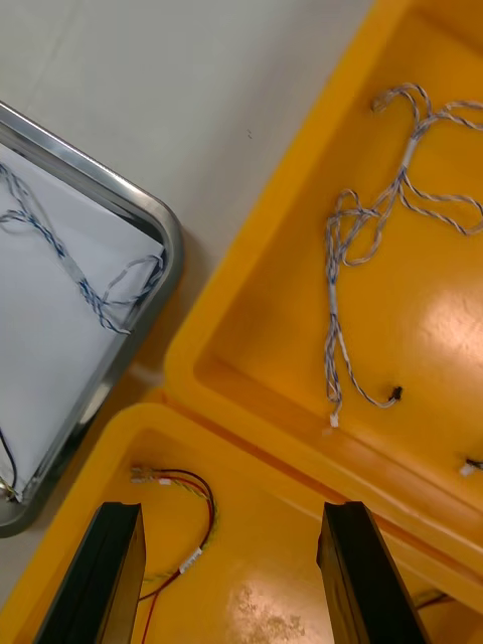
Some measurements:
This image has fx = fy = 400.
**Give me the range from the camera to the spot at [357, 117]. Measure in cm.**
27 centimeters

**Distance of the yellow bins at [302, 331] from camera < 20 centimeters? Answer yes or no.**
no

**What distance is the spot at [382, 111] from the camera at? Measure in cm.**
27 centimeters

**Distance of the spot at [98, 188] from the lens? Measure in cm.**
27 centimeters

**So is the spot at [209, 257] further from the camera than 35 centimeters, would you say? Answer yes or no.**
no

